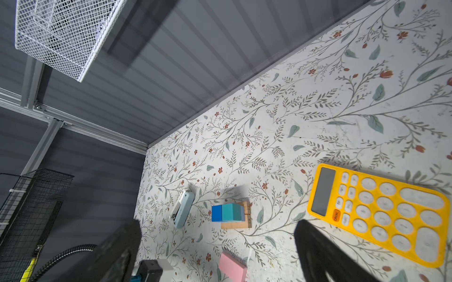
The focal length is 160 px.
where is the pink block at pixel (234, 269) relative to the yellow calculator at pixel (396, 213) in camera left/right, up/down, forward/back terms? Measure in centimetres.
left by 20.2, down by 15.8 and forward by 11.3
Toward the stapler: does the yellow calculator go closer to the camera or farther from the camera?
farther
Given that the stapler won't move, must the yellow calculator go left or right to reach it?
left
